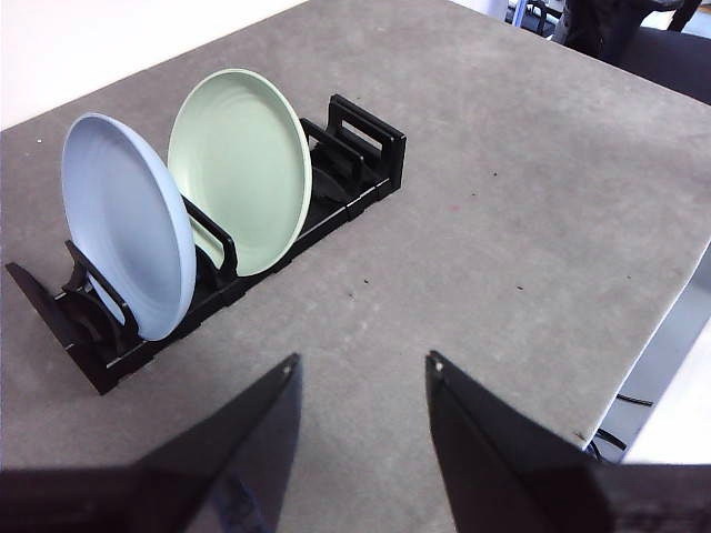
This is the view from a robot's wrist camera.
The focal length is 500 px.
(1) How far do you reckon the blue plate at <120, 222> is from the spot at <453, 30>, in millimetres? A rough figure will do.
Solution: 693 millimeters
(2) Say which is more distant from the camera: the rack at <362, 139> or the blue plate at <120, 222>.
Solution: the rack
(3) What's the camera's distance to the spot at <453, 30>, in millimetres? A rough figure will do.
Solution: 906 millimeters
(4) How far away does the spot at <274, 43> sit from the point where this was shot, in millimetres? A rough figure will do.
Solution: 857 millimeters
(5) Distance of the chair at <622, 28> from the lens, in millimetres? A rough figure will do.
Solution: 1276 millimeters
(6) Tell me the distance between the camera and the spot at <547, 214>. In millimetres, please. A rough figure will do.
Solution: 614 millimeters
(7) What distance is the spot at <592, 156> from the camera at, in millimetres? A rough figure will do.
Solution: 689 millimeters
